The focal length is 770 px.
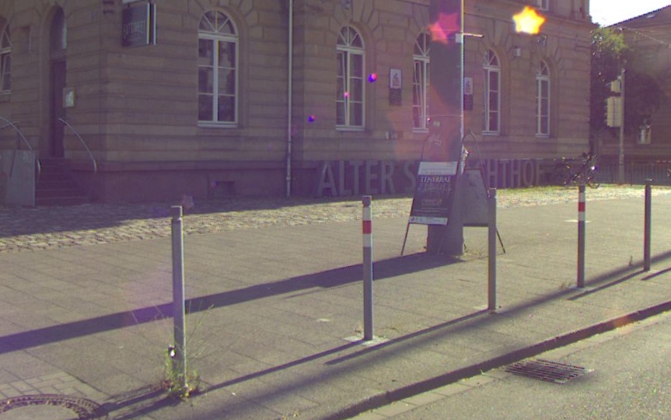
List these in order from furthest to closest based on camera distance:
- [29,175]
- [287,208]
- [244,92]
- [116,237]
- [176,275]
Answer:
[244,92] > [287,208] > [29,175] > [116,237] > [176,275]

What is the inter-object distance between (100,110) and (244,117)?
383 cm

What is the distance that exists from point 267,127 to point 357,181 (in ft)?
8.91

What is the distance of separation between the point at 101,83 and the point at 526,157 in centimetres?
1490

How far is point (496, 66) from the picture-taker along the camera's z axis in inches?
1006

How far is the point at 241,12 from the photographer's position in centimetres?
1810

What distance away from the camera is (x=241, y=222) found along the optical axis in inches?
513

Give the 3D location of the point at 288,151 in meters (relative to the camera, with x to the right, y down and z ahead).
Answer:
(-1.22, -1.42, 19.42)

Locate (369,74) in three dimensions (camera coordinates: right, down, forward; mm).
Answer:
(896, -3549, 20993)

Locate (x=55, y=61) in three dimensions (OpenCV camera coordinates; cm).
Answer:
(-690, -350, 1817)

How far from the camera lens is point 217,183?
18.1 meters

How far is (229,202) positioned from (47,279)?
8517mm

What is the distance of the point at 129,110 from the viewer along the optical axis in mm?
16005

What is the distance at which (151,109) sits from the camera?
1641cm

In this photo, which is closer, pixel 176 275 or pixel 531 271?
pixel 176 275

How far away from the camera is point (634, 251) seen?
11.4 meters

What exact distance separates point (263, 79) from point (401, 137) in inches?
194

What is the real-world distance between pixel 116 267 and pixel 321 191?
1041 centimetres

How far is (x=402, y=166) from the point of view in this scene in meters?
21.4

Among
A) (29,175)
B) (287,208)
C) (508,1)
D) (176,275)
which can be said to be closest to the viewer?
(176,275)

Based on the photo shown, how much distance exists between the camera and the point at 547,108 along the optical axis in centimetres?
2728

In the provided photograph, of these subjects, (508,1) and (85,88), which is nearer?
(85,88)

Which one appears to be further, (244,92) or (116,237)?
(244,92)
